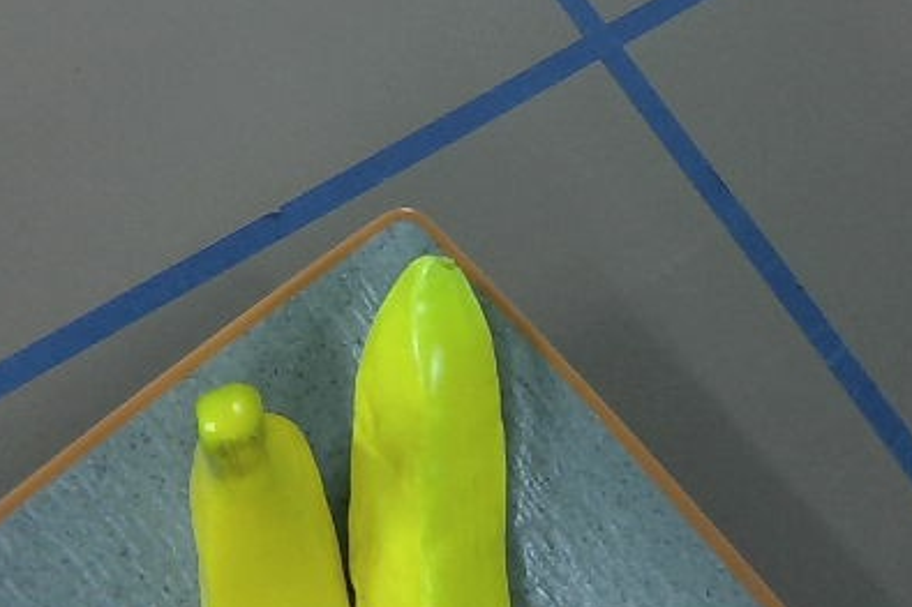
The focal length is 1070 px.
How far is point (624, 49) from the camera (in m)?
0.394
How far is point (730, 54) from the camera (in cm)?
39.8
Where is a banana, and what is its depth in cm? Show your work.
Pixel: (275, 605)
Edge pixels: (199, 576), (339, 562)
Span in pixels = sqrt((339 - 199)^2 + (576 - 562)^2) = 141 px
Real span ≈ 3.2 cm
Depth = focal length * real span / span in pixels = 1070 * 3.2 / 141 = 24.3 cm
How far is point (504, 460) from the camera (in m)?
0.274
